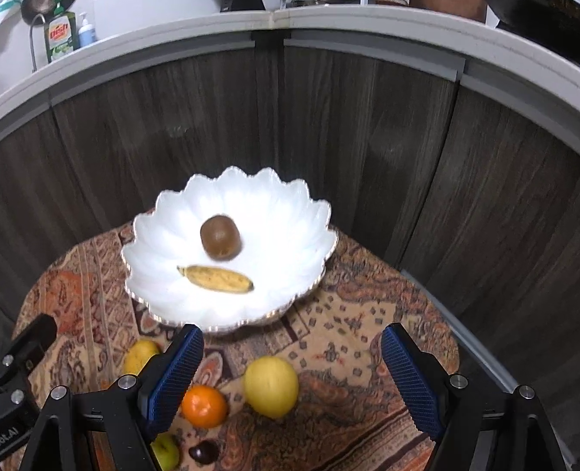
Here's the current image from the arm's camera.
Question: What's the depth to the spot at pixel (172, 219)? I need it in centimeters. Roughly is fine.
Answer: 39 cm.

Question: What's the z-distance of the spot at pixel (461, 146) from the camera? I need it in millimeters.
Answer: 254 mm.

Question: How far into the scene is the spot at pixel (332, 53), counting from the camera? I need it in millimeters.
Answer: 346 mm.

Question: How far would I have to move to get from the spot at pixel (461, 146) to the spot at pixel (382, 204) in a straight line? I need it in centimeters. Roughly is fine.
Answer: 17 cm.

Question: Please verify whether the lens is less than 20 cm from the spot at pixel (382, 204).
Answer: No.

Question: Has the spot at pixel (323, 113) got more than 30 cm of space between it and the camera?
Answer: Yes.

